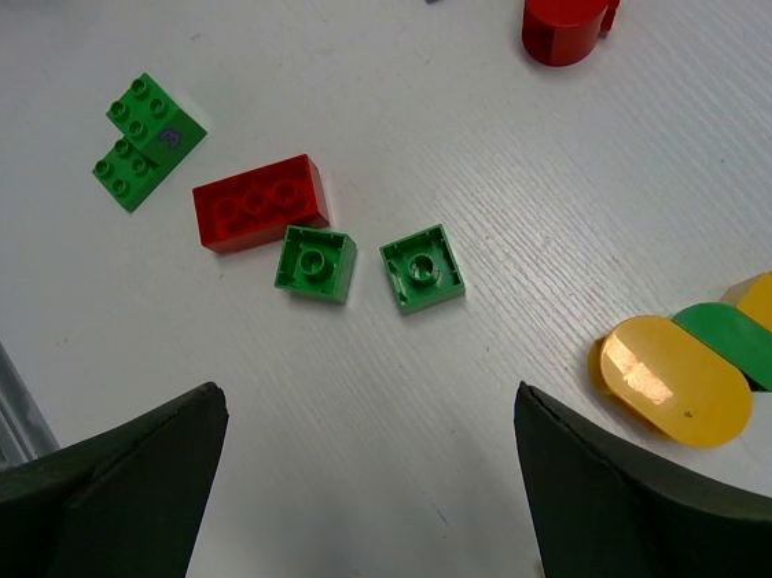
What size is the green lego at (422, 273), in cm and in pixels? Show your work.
Physical size ~ 3.4 cm
Edges: (409, 237), (434, 303)
Apparent size = sqrt((434 - 409)**2 + (303 - 237)**2) = 71 px
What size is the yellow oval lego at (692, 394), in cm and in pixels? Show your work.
Physical size ~ 6.3 cm
Edges: (607, 336), (742, 428)
Apparent size = sqrt((742 - 607)**2 + (428 - 336)**2) = 163 px
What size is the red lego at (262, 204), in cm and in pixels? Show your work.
Physical size ~ 6.6 cm
Edges: (199, 222), (322, 188)
Apparent size = sqrt((322 - 199)**2 + (222 - 188)**2) = 128 px
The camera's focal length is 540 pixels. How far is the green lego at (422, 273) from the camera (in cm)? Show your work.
Depth = focal length * physical size / apparent size = 540 * 3.4 / 71 = 25.9 cm
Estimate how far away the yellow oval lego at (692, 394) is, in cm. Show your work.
Depth = focal length * physical size / apparent size = 540 * 6.3 / 163 = 20.9 cm
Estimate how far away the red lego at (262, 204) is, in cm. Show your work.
Depth = focal length * physical size / apparent size = 540 * 6.6 / 128 = 27.8 cm
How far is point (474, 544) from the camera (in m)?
0.26
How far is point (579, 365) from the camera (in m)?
0.26
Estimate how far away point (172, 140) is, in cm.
29.0
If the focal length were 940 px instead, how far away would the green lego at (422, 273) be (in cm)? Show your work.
Depth = focal length * physical size / apparent size = 940 * 3.4 / 71 = 45.0 cm
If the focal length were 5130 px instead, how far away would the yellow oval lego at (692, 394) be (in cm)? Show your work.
Depth = focal length * physical size / apparent size = 5130 * 6.3 / 163 = 198.3 cm
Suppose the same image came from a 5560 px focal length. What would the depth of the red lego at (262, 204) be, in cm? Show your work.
Depth = focal length * physical size / apparent size = 5560 * 6.6 / 128 = 286.7 cm
